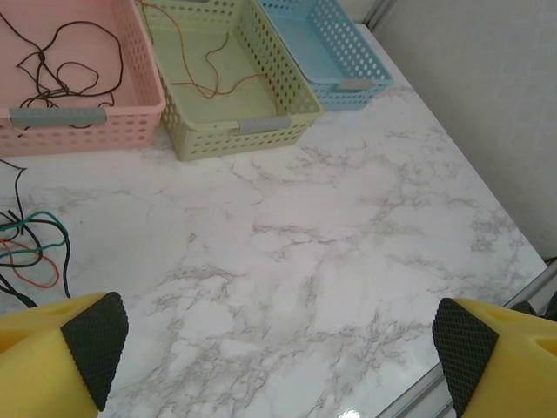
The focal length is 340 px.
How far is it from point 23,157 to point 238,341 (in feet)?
1.024

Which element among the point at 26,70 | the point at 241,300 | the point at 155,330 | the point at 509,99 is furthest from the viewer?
the point at 509,99

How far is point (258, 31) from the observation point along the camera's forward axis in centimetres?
56.9

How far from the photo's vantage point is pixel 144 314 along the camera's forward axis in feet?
1.131

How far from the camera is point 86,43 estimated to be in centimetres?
47.8

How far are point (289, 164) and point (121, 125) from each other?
245 millimetres

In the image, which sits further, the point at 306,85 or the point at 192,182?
the point at 306,85

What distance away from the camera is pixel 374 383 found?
1.330ft

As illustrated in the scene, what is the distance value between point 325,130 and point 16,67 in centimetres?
44.9

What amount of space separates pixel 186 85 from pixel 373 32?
2.124 feet

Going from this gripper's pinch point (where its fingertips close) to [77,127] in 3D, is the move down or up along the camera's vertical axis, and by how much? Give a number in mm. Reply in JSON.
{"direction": "up", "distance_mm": 115}

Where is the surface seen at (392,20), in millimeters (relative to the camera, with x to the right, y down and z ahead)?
(305, -493, 884)

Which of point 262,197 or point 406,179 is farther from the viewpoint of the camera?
point 406,179

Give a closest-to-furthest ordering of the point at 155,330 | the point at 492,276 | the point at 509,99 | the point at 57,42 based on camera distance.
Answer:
the point at 155,330
the point at 57,42
the point at 492,276
the point at 509,99

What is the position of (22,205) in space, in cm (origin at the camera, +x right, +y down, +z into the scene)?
(-26.5, -0.3, 34.9)

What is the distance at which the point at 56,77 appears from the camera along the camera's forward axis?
1.418ft

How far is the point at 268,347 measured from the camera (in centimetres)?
37.7

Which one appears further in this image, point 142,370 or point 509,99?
point 509,99

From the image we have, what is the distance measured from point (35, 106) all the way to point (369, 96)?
1.728ft

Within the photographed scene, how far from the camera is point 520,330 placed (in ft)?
0.233

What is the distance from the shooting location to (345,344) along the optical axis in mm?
416

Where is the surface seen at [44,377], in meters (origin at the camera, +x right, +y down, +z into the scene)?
(-0.044, 0.032, 0.064)

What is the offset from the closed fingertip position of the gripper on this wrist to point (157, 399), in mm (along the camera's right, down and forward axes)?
(-112, 148, 219)

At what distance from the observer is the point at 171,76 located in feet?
1.681

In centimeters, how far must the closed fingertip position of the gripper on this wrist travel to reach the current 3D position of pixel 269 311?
31.6

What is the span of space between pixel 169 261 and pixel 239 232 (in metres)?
0.095

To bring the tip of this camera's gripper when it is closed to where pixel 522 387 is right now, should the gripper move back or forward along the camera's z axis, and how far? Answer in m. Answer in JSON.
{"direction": "back", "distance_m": 0.033}
